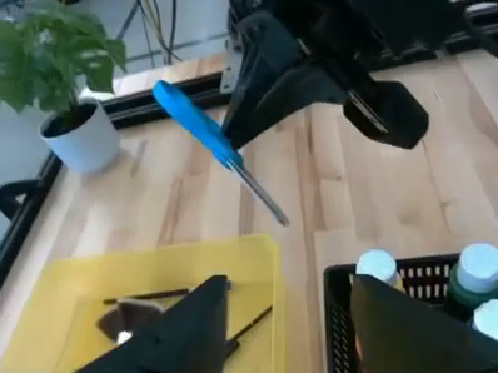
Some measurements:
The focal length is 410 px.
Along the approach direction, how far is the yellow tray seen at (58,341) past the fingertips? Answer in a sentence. The gripper's remaining advance to be level with the yellow tray seen at (58,341) is 258 millimeters.
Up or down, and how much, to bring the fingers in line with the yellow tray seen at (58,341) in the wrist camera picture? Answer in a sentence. In the gripper frame, the vertical correction needed to align with the yellow tray seen at (58,341) is 210 millimeters down.
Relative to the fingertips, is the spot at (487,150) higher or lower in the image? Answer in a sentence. In the image, the spot at (487,150) appears higher than the fingertips.
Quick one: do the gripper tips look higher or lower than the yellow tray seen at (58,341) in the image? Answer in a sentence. The gripper tips are higher in the image.
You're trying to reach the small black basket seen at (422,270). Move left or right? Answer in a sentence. Relative to the end effector, the small black basket seen at (422,270) falls on the right.
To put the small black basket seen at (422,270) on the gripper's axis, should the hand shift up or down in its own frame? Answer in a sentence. In the gripper frame, the vertical direction toward the small black basket seen at (422,270) is down.
